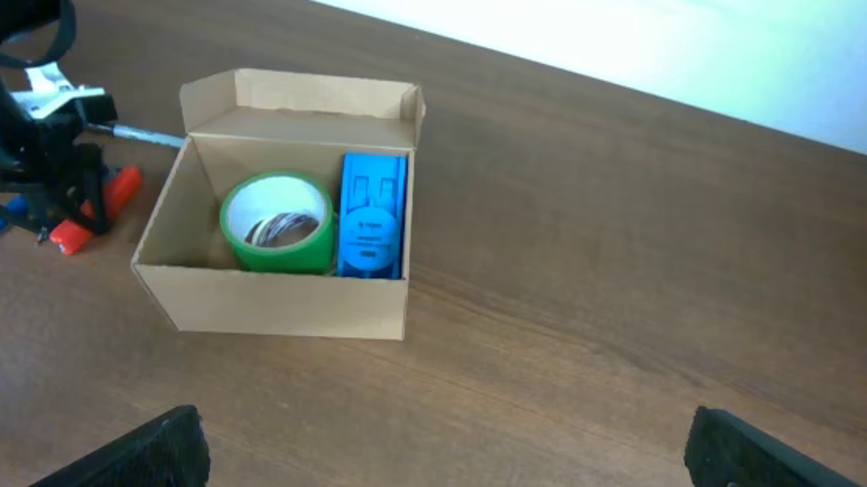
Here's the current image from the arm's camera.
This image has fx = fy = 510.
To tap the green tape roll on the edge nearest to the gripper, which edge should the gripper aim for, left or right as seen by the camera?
right

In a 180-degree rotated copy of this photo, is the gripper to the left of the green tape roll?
yes

